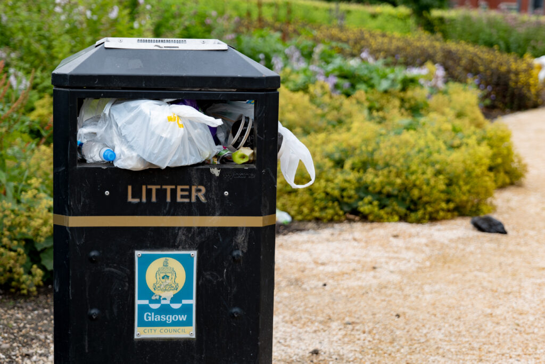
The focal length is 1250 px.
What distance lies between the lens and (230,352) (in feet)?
15.2

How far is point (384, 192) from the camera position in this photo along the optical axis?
10961mm

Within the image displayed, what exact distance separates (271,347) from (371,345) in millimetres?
2114

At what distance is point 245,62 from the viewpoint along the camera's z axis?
448 cm

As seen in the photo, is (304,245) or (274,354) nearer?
(274,354)

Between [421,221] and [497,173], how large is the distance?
282 centimetres

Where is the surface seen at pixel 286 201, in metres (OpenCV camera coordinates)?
(0.12, 0.17, 11.05)

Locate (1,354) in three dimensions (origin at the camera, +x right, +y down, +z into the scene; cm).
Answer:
(-135, 86, 623)

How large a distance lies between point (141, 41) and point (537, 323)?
3.55m

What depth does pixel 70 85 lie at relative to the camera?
165 inches

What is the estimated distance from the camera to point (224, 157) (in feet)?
15.1

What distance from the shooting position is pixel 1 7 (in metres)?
12.0

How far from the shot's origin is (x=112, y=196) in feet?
14.2

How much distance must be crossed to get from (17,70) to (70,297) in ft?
22.8

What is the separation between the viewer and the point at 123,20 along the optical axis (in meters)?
12.6

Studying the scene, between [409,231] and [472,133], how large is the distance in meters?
2.92

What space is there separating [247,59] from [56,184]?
843 millimetres

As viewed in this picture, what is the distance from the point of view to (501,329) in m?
7.10

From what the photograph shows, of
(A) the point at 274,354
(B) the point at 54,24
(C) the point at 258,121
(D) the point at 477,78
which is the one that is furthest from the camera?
(D) the point at 477,78

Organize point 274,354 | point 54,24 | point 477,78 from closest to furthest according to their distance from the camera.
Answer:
point 274,354 → point 54,24 → point 477,78

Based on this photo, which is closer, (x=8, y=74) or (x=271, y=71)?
(x=271, y=71)

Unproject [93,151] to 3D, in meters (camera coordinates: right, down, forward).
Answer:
(-0.64, -0.11, 4.46)

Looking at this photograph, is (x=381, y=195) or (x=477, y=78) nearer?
(x=381, y=195)
